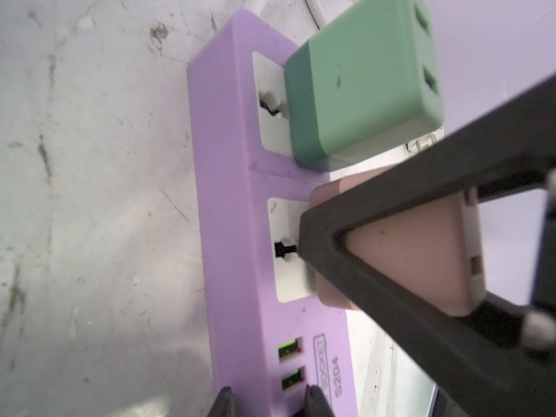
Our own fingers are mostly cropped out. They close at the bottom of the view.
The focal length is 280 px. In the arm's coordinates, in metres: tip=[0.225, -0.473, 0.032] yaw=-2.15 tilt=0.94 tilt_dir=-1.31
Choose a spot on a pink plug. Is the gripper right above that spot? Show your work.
Pink plug: at (410, 258)
Spot straight below the gripper: (270, 407)
Offset right in the image ≈ 0.010 m
Offset up in the image ≈ 0.043 m
Image right, in the arm's axes = (cos(yaw), sin(yaw)) = (cos(-2.15), sin(-2.15)) = (-0.547, -0.837)
Image up, in the arm's axes = (-sin(yaw), cos(yaw)) = (0.837, -0.547)
Move = offset right × image right + offset up × image up = 0.010 × (-0.547, -0.837) + 0.043 × (0.837, -0.547) = (0.031, -0.032) m
Goal = tip + move = (0.225, -0.473) + (0.031, -0.032) = (0.256, -0.505) m
Length of the move = √(0.031² + (-0.032)²) = 0.045 m
Lined up (within 0.02 m)? 0.045 ≥ 0.02, so no
